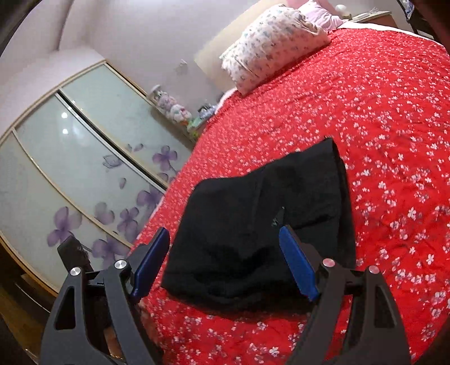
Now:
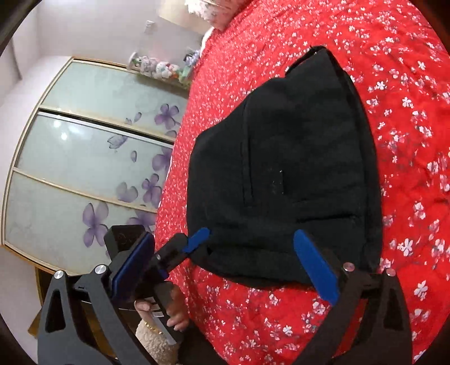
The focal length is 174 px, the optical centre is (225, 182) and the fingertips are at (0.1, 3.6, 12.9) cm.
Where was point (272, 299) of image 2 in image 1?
[260, 325]
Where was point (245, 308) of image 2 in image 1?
[229, 336]
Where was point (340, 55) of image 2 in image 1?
[341, 146]
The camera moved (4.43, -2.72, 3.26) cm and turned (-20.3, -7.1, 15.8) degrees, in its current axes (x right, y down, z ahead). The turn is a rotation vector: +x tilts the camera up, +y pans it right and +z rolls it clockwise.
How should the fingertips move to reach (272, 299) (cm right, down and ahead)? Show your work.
Same point in image 1: (260, 325)
Lens distortion: too large to triangulate
Estimated depth: about 13.6 cm
Right of the camera: about 4.5 cm
Down from the camera: about 11.3 cm
From the fingertips = (right, down, depth) - fingertips = (4.5, 11.3, 13.6) - (0.1, 3.6, 12.9) = (4.4, 7.7, 0.7) cm
Is that point where the fingertips would close? no
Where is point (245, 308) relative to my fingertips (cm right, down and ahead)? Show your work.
Same point in image 1: (229, 336)
Lens distortion: too large to triangulate
Estimated depth: about 16.2 cm
Right of the camera: about 2.3 cm
Down from the camera: about 14.6 cm
From the fingertips = (right, down, depth) - fingertips = (2.3, 14.6, 16.2) - (0.1, 3.6, 12.9) = (2.2, 11.0, 3.3) cm
Is that point where the fingertips would close? no
